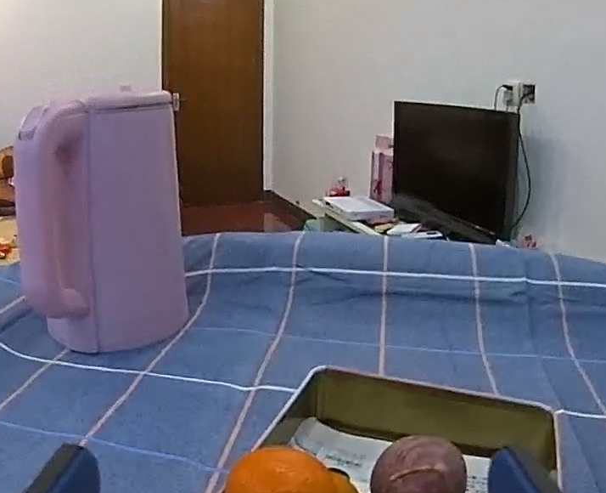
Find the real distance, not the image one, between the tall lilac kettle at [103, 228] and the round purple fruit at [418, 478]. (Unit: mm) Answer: Approximately 301 mm.
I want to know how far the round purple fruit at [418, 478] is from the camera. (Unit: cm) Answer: Approximately 21.6 cm.
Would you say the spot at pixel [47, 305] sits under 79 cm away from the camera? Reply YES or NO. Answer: YES.
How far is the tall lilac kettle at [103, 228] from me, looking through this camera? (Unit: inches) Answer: Approximately 15.4 in.
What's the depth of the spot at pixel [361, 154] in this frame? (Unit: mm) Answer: Approximately 2978 mm.
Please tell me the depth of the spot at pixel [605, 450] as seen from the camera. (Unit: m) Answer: Approximately 0.286 m.
